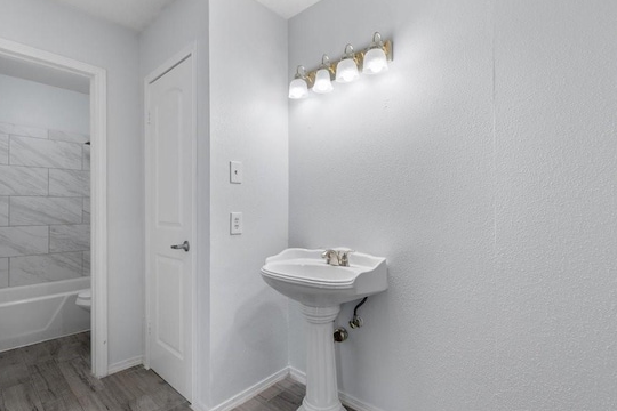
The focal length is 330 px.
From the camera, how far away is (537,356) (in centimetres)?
125

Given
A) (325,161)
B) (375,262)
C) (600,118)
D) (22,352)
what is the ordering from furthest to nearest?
1. (22,352)
2. (325,161)
3. (375,262)
4. (600,118)

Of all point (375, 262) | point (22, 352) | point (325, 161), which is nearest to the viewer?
point (375, 262)

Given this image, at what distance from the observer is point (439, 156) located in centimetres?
148

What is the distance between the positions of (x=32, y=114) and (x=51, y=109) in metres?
0.16

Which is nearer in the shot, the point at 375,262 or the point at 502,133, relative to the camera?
the point at 502,133

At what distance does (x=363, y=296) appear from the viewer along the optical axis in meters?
1.49

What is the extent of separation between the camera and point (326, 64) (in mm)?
1807

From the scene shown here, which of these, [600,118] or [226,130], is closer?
[600,118]

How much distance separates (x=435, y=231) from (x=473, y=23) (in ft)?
2.93

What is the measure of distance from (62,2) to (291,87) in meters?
1.50

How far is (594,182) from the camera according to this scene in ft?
3.74

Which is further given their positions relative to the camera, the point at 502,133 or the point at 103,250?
the point at 103,250

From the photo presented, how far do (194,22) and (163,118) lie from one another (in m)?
0.61

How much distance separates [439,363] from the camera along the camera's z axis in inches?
58.4

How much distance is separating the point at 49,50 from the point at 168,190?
106 cm

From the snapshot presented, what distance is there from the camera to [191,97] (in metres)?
1.81

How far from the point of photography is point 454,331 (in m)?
1.44

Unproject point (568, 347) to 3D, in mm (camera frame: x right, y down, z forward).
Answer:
(916, 502, 1192)

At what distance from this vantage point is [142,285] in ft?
7.45

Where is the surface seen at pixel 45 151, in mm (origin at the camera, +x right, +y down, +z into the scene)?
(-2426, -500, 2929)

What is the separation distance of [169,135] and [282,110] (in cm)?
72

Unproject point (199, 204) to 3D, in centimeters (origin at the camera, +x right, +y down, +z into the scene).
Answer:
(-60, 0, 177)
